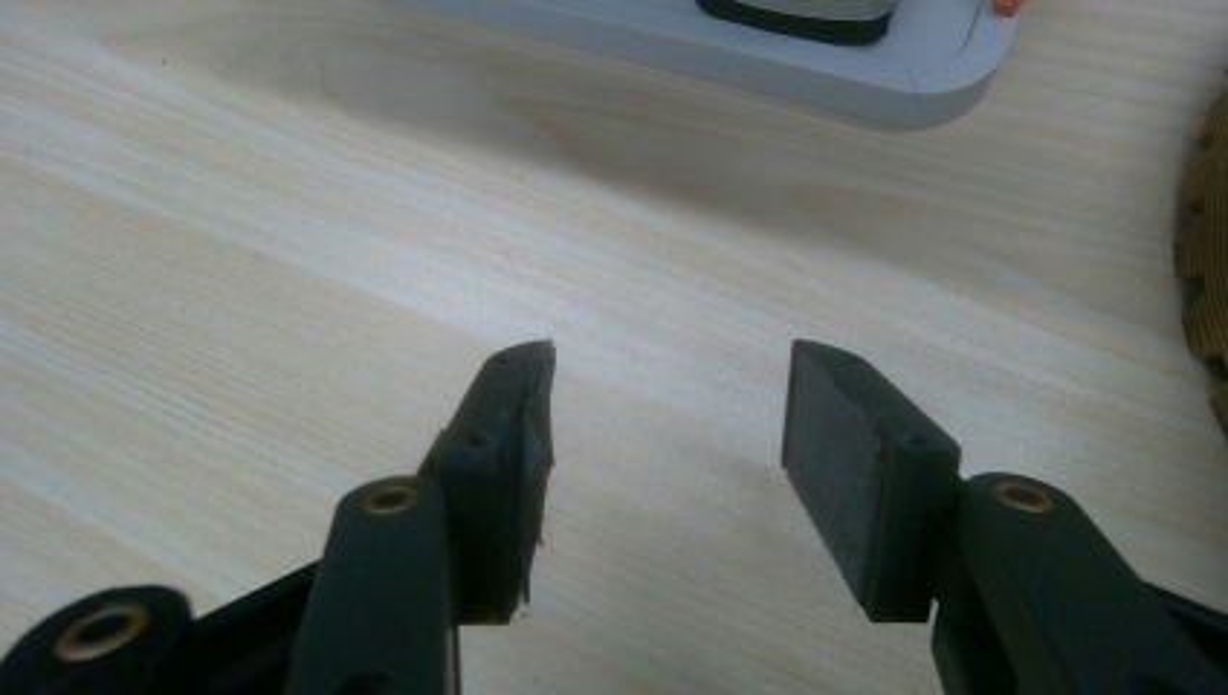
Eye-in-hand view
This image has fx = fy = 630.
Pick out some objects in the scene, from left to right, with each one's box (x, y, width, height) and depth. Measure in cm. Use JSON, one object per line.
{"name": "black plastic object", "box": [0, 342, 556, 353], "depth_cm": 7.1}
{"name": "gray plastic tray", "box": [400, 0, 617, 127], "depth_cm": 15.6}
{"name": "black plastic object", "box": [782, 342, 446, 353], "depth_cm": 6.6}
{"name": "brown wicker basket", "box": [1176, 93, 52, 338], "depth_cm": 13.5}

